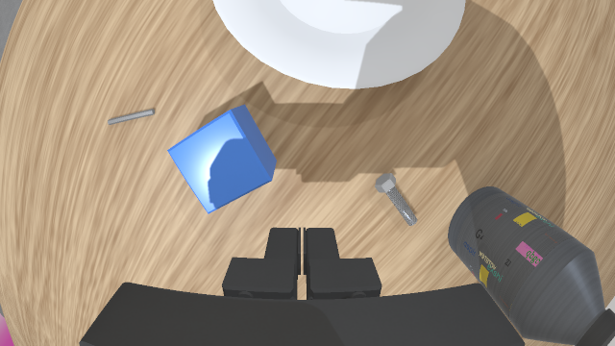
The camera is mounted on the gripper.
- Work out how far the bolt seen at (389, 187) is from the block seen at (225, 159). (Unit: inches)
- 4.0 inches
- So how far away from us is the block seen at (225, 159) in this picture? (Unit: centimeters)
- 12.7 centimeters
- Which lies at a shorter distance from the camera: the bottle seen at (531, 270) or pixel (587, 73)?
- the bottle seen at (531, 270)
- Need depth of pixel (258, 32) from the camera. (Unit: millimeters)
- 130 millimeters
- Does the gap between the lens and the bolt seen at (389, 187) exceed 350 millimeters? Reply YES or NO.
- NO
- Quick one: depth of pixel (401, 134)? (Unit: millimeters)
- 168 millimeters
